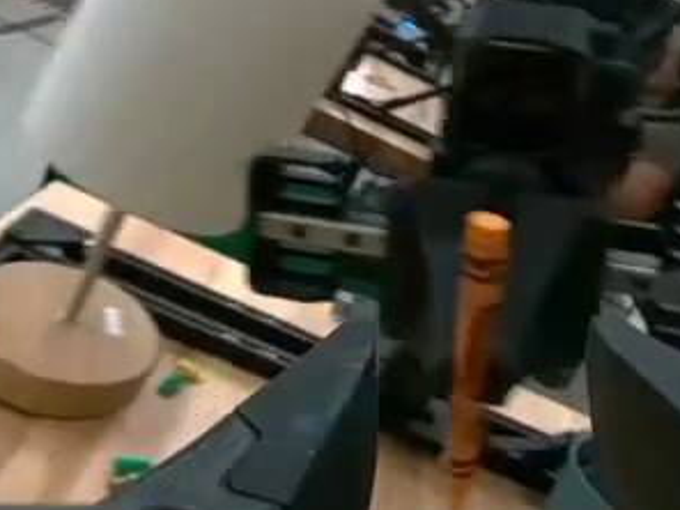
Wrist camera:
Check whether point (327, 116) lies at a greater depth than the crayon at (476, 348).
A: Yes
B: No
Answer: A
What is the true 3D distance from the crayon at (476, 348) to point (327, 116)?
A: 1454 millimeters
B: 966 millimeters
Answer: A
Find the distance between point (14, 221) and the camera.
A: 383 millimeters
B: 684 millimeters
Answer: B
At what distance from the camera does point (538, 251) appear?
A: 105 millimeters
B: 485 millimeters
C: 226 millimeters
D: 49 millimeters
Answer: C
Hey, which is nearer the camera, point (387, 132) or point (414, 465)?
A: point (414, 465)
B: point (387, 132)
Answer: A
